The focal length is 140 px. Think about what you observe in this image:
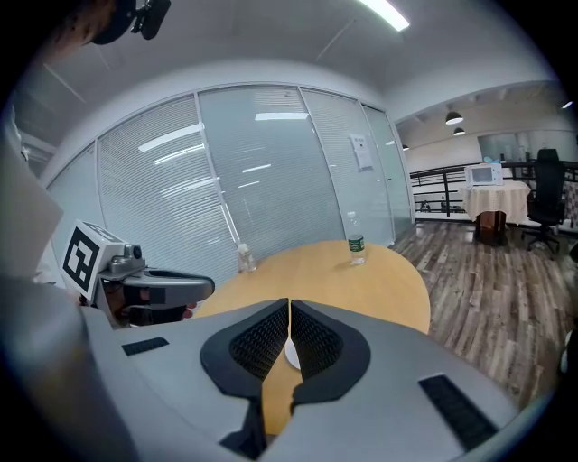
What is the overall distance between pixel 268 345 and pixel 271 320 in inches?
0.70

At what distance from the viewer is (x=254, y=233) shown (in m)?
1.08

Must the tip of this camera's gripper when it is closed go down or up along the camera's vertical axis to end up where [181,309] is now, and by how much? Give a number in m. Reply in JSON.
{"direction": "down", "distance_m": 0.048}

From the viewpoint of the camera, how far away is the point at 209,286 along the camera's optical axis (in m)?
0.15

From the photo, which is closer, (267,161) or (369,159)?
(267,161)

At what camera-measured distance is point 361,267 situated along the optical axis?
0.52 metres

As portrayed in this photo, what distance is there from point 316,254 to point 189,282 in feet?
2.37

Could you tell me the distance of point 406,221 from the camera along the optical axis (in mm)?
2183

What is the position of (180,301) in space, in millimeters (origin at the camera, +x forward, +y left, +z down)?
(119, 125, 79)

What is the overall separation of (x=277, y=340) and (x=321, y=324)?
41 mm

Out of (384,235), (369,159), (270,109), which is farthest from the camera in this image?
(384,235)

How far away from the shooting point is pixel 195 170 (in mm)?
857

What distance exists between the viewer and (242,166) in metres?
1.00

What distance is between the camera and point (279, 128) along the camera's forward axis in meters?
1.08

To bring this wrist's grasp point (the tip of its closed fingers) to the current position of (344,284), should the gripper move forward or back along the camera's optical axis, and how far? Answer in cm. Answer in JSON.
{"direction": "forward", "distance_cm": 35.8}

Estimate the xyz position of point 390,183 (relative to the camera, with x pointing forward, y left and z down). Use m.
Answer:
(1.840, -1.605, -0.777)

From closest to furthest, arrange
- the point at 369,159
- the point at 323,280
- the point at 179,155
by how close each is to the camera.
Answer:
1. the point at 323,280
2. the point at 179,155
3. the point at 369,159

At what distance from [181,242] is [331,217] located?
137.8 cm

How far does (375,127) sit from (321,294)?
8.346 feet

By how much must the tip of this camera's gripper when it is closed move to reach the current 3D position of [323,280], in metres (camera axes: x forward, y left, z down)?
(0.430, -0.143, 0.147)

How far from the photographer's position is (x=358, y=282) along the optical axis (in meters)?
0.44

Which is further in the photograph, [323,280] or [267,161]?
[267,161]

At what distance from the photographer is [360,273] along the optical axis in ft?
1.60

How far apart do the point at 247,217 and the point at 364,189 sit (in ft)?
4.72

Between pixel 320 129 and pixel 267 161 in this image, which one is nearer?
pixel 267 161

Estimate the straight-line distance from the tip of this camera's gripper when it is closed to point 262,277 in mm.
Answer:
671

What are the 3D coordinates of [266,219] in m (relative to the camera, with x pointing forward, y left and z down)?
(1.117, 0.199, -0.100)
